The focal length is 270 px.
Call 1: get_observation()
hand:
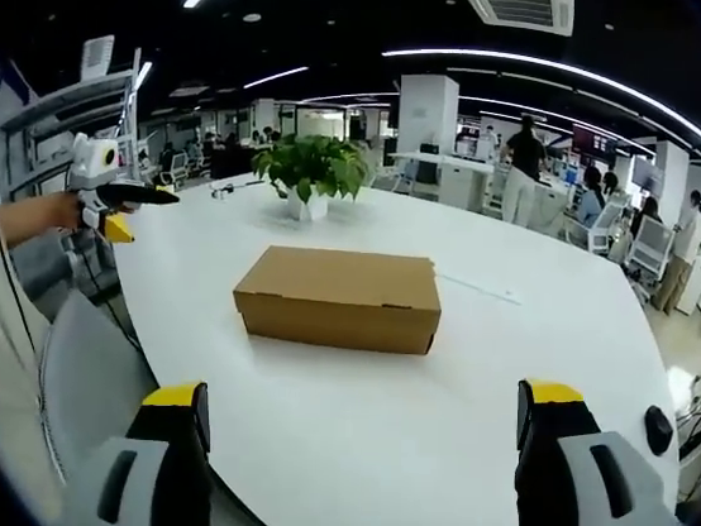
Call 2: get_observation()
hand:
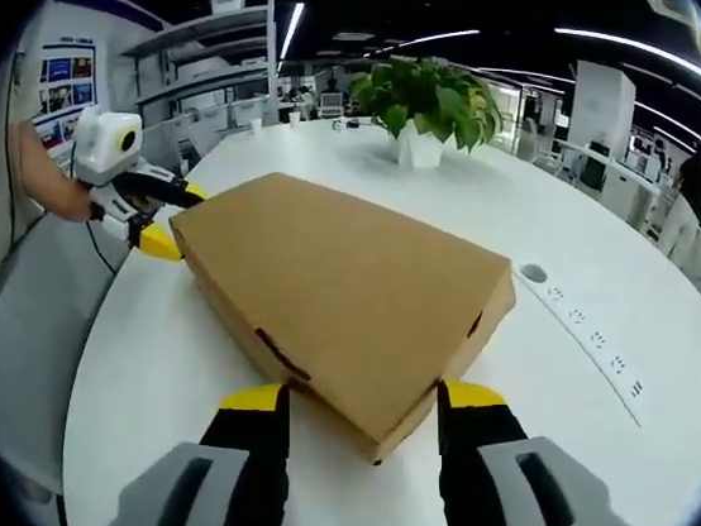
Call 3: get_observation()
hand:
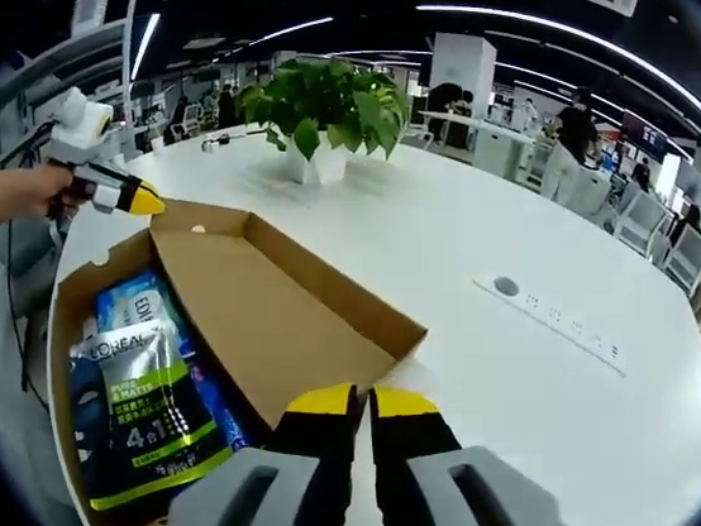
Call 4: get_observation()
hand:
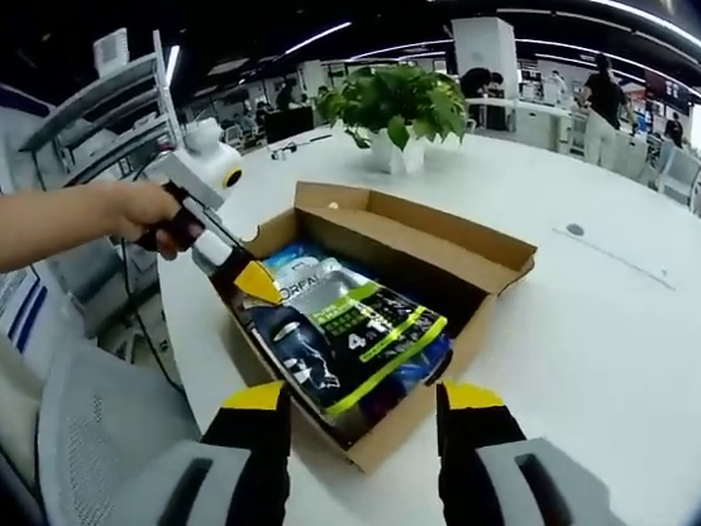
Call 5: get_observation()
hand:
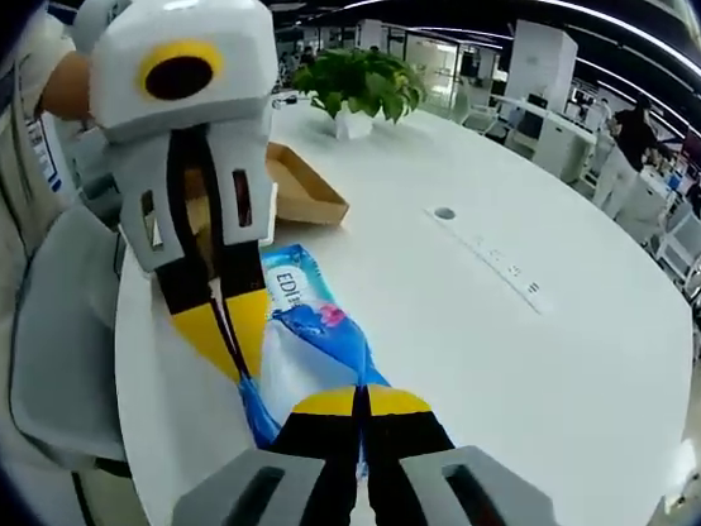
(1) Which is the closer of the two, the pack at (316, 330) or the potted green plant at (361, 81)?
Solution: the pack
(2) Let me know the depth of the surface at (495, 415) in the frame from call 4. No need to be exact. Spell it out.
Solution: seven centimetres
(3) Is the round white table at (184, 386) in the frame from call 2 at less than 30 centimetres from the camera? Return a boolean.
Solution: true
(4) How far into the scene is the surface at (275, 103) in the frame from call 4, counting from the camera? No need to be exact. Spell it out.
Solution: five hundred forty-four centimetres
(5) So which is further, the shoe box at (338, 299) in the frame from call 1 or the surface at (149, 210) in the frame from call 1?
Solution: the surface at (149, 210) in the frame from call 1
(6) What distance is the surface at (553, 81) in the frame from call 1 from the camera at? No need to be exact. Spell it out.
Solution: two hundred eighty centimetres
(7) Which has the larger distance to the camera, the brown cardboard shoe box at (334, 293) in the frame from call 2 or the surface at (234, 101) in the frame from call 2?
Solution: the surface at (234, 101) in the frame from call 2
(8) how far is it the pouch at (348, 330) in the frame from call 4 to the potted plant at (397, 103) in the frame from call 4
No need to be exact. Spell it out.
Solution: fifty-two centimetres
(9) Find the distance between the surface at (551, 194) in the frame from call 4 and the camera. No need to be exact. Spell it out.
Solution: forty-six centimetres
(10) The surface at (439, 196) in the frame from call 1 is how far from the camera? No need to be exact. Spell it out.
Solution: three hundred eighteen centimetres
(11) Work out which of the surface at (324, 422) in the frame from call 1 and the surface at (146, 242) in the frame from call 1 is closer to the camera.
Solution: the surface at (324, 422) in the frame from call 1
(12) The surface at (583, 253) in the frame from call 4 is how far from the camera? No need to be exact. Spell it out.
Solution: thirty centimetres
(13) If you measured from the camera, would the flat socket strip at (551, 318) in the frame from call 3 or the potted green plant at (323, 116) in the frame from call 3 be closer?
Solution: the flat socket strip
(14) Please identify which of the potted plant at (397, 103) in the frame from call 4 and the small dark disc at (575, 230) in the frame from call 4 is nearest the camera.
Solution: the small dark disc
